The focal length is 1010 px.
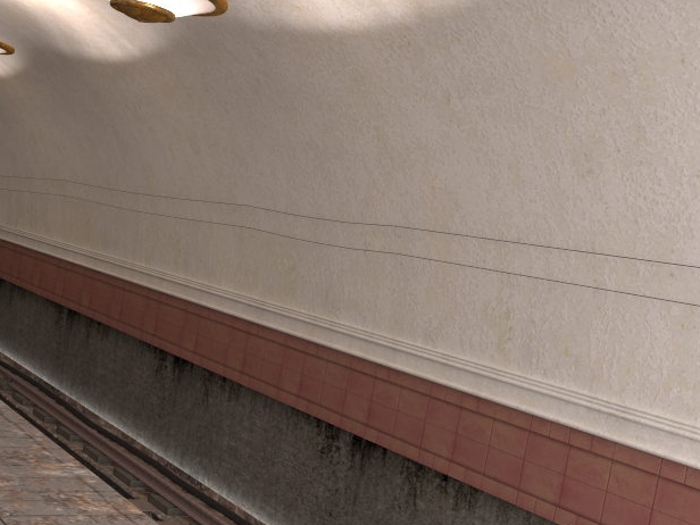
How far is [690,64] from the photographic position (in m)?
5.40

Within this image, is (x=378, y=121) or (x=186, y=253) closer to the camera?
(x=378, y=121)

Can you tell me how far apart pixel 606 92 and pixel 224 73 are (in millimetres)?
4779

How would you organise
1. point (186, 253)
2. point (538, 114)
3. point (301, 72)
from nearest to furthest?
point (538, 114) → point (301, 72) → point (186, 253)

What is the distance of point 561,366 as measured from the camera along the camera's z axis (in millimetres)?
6962

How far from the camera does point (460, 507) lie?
7789 mm

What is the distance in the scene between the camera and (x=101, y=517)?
6.24m

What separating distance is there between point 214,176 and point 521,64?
5547 mm

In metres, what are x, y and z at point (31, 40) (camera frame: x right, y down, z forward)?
(-3.94, -2.75, 13.12)

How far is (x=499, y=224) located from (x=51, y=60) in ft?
26.3

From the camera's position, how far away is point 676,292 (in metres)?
6.11

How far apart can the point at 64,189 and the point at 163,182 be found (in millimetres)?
3938

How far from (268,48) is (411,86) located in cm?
177

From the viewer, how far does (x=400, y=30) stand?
7.20 meters

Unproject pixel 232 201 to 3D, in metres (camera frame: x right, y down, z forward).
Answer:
(-1.27, -0.65, 11.15)

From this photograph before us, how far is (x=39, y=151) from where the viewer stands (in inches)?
652

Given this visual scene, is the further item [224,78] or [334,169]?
[224,78]

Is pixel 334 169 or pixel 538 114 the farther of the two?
pixel 334 169

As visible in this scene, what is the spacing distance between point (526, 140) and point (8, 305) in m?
13.7

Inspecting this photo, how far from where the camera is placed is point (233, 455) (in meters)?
10.9

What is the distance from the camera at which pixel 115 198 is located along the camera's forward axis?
558 inches

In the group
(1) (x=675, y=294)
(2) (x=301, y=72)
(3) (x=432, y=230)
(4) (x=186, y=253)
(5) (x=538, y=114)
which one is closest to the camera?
(1) (x=675, y=294)

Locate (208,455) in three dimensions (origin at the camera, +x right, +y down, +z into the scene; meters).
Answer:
(-1.58, 2.17, 11.39)
